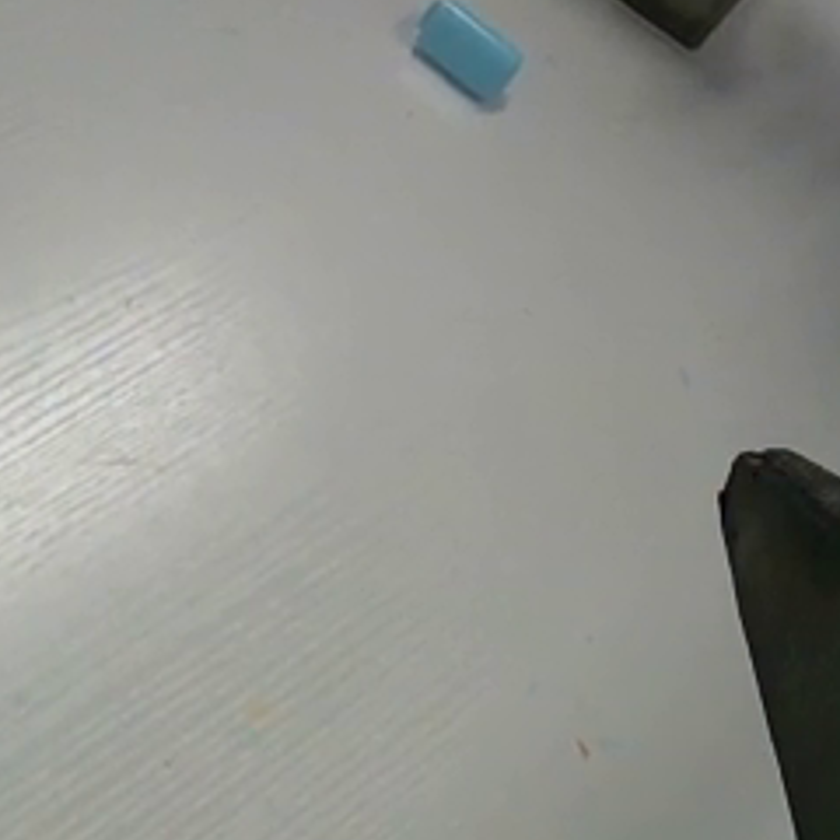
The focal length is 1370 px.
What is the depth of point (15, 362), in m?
0.417
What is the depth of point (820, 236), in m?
0.580
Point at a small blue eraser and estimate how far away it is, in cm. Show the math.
Position in the image: (456, 43)
Endpoints: (425, 17), (510, 84)
Size in pixels = √((510 − 425)² + (84 − 17)²) = 108 px
Actual size ≈ 4.3 cm
Distance from the camera = focal length × actual size / size in pixels = 1370 × 4.3 / 108 = 54.5 cm
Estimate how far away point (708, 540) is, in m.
0.479
